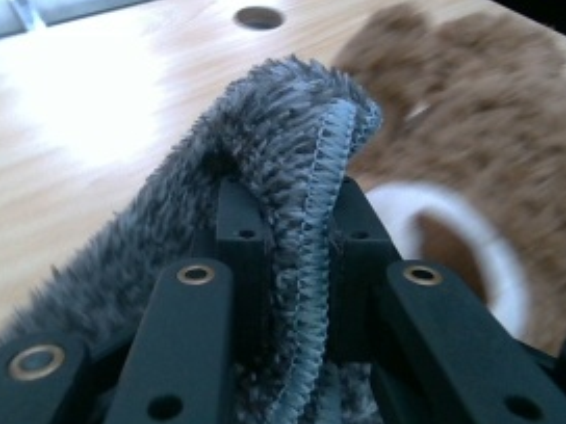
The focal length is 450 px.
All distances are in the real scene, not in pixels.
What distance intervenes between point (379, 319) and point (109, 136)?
0.956 ft

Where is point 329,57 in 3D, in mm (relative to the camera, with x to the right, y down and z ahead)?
(42, -141, 413)

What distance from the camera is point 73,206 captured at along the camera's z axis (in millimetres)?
276

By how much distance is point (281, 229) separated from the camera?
9.0cm

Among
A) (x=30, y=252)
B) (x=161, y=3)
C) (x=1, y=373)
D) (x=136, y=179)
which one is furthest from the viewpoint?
(x=161, y=3)

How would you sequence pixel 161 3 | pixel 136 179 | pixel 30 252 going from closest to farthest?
1. pixel 30 252
2. pixel 136 179
3. pixel 161 3

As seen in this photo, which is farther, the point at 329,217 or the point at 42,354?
the point at 329,217

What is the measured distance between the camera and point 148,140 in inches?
12.66

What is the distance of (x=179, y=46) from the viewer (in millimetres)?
406

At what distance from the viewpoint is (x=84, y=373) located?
5.8cm

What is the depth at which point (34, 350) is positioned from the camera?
0.198ft

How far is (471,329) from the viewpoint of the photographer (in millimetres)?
64

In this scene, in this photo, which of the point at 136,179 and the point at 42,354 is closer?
the point at 42,354

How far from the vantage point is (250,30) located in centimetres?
43.4

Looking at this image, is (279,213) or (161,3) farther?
(161,3)

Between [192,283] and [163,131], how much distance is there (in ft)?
0.905

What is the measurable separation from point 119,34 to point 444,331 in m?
0.430

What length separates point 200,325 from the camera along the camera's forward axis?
63mm

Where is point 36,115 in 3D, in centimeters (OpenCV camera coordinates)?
(-18.6, -7.3, 33.0)

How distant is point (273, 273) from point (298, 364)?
0.018m

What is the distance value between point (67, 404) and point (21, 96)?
360 millimetres

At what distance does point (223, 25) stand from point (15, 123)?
0.214m

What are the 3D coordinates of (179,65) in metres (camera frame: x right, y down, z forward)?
(-0.089, -0.127, 0.387)
